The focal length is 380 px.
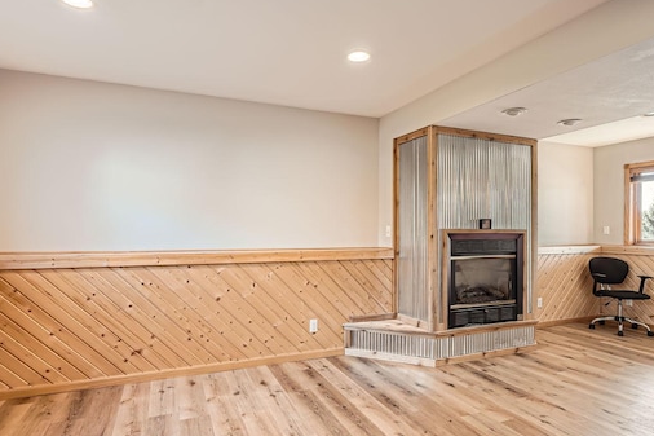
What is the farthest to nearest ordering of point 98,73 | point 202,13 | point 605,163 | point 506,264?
1. point 605,163
2. point 506,264
3. point 98,73
4. point 202,13

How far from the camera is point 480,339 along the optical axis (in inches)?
153

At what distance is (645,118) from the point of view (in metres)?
4.30

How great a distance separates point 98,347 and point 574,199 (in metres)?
6.41

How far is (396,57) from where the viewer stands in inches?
119

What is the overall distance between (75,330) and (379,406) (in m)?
2.59

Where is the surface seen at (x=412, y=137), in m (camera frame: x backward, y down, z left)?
(-4.09, -0.85, -0.93)

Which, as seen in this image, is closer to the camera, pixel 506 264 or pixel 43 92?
pixel 43 92

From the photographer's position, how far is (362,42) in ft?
9.09

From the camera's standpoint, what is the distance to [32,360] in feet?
9.93

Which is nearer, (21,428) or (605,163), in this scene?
(21,428)

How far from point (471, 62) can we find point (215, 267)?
2.86 metres

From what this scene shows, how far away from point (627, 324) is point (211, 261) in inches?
222

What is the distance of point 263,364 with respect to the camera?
3702 millimetres

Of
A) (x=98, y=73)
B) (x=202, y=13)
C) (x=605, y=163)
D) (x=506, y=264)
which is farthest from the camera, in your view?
(x=605, y=163)

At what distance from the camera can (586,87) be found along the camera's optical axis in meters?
2.76

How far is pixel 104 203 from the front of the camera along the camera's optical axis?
3508 millimetres

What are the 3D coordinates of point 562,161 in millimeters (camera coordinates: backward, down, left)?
(-5662, -841, -3536)

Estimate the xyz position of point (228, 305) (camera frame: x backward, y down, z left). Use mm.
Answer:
(-3620, 859, 959)

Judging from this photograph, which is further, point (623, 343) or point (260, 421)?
point (623, 343)

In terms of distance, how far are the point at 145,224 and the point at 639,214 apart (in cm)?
650

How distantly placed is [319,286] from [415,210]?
4.31ft

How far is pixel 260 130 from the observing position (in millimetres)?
4098
